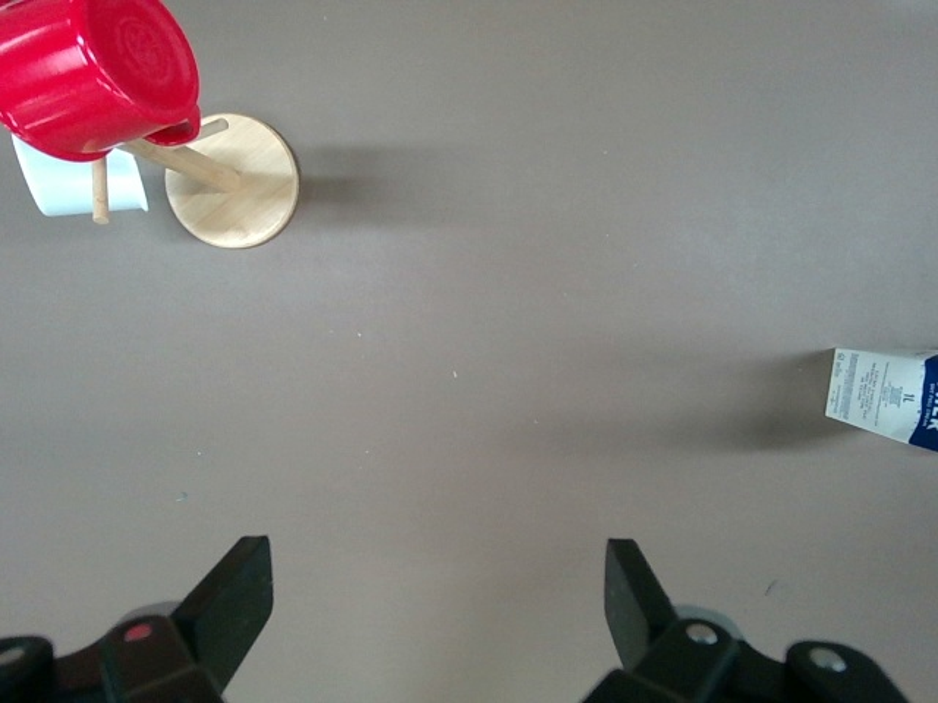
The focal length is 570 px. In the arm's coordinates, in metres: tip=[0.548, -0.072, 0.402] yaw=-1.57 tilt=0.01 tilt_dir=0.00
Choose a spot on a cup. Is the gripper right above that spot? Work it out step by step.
Cup: at (98, 73)
Going straight down, the gripper lands at: (464, 386)
Error right in the picture ≈ -0.153 m
Error up in the picture ≈ 0.184 m
Picture right, in the arm's axes = (cos(yaw), sin(yaw)) = (cos(-1.57), sin(-1.57)) = (0.001, -1.000)
Picture up, in the arm's axes = (-sin(yaw), cos(yaw)) = (1.000, 0.001)
Move = error right * picture right + error up * picture up = -0.153 * (0.001, -1.000) + 0.184 * (1.000, 0.001) = (0.184, 0.153) m
Target = tip + move = (0.548, -0.072) + (0.184, 0.153) = (0.732, 0.081) m
Distance to move = sqrt(0.184^2 + 0.153^2) = 0.239 m
Lined up (within 0.02 m)? 0.239 >= 0.02, so no
